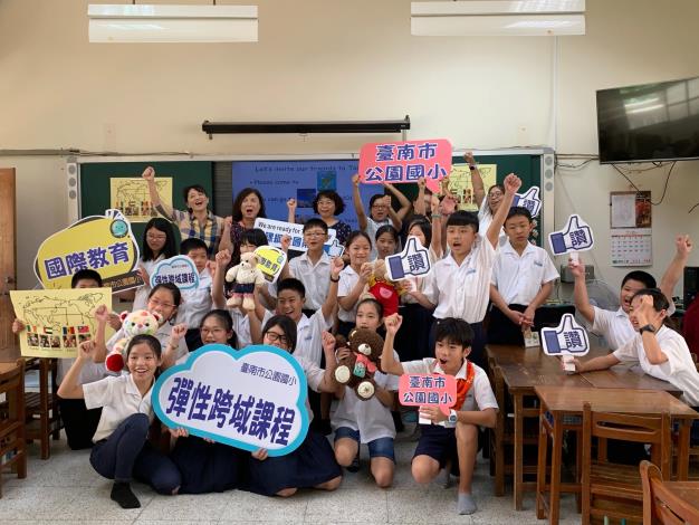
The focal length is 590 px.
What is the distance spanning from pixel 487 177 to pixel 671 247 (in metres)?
1.72

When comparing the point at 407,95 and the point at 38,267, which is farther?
the point at 407,95

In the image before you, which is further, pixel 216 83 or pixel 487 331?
pixel 216 83

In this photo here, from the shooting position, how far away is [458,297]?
3059 mm

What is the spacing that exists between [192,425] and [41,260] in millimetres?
1477

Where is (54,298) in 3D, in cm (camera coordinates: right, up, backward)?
(-152, -19, -301)

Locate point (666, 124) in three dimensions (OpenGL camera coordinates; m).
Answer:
(2.51, 1.09, -4.65)

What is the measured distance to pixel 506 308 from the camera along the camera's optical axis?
3.39 meters

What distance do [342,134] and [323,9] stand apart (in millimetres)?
1118

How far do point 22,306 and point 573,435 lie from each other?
2.96 meters

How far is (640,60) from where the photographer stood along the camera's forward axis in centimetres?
507

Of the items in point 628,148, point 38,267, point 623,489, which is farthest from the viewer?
point 628,148

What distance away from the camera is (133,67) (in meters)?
5.23

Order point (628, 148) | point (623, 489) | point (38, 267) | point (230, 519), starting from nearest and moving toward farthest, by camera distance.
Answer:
1. point (623, 489)
2. point (230, 519)
3. point (38, 267)
4. point (628, 148)

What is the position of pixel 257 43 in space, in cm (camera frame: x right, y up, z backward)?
(-81, 193, -517)

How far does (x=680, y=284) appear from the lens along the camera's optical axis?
5.03 meters

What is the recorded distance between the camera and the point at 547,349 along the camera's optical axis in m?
2.75

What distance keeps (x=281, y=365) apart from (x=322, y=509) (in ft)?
2.16

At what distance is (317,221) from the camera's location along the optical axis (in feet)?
11.7

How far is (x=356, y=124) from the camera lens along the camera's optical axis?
503cm

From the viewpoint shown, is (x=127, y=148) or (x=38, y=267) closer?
(x=38, y=267)

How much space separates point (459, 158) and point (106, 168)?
10.1ft

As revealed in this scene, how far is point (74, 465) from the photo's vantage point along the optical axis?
3.14 meters
